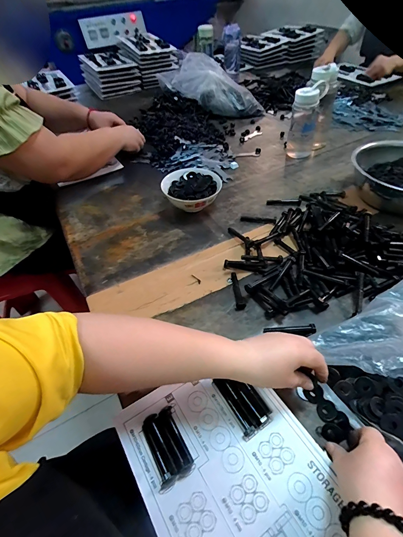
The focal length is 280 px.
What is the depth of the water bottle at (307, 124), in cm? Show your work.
Endpoints: (308, 86), (304, 159)
Actual size ≈ 20.9 cm
Size in pixels = sqrt((308 - 304)^2 + (159 - 86)^2) = 73 px
Depth = focal length * actual size / size in pixels = 280 * 20.9 / 73 = 80.2 cm
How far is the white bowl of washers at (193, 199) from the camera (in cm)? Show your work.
Endpoints: (160, 188), (221, 188)
Actual size ≈ 15.0 cm
Size in pixels = 221 - 160 = 61 px
Depth = focal length * actual size / size in pixels = 280 * 15.0 / 61 = 68.9 cm
